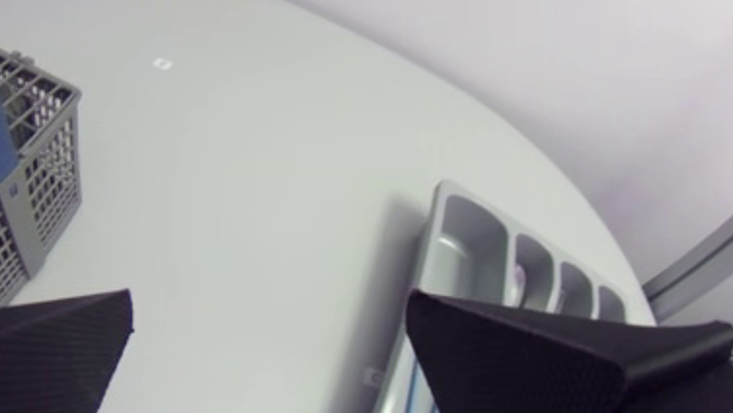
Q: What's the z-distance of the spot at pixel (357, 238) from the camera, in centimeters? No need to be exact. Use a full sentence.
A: From where the picture was taken, the spot at pixel (357, 238) is about 40 cm away.
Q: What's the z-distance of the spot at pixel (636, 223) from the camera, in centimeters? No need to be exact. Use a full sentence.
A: From where the picture was taken, the spot at pixel (636, 223) is about 80 cm away.
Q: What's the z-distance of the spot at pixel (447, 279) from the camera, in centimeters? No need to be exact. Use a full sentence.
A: From where the picture was taken, the spot at pixel (447, 279) is about 42 cm away.
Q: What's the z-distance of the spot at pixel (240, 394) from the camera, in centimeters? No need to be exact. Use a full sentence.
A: From where the picture was taken, the spot at pixel (240, 394) is about 28 cm away.
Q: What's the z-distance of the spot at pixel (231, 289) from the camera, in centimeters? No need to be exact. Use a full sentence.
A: From where the picture was taken, the spot at pixel (231, 289) is about 32 cm away.
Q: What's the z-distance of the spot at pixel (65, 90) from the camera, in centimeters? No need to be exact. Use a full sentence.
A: From where the picture was taken, the spot at pixel (65, 90) is about 21 cm away.
